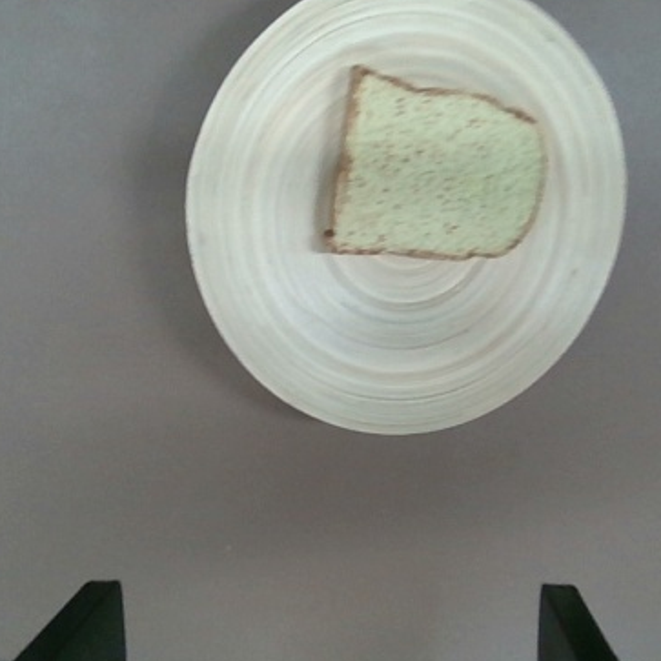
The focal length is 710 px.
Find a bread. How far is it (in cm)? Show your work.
Location: (439, 170)
Edge pixels: (427, 257), (453, 91)
Size in pixels = √((453 − 427)² + (257 − 91)²) = 168 px
Actual size ≈ 10.8 cm
Distance = focal length × actual size ÷ size in pixels = 710 × 10.8 ÷ 168 = 45.6 cm
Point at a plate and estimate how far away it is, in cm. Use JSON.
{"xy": [388, 354], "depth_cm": 51.0}
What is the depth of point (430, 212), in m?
0.475
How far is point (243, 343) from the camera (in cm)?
45.6
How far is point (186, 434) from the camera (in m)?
0.505
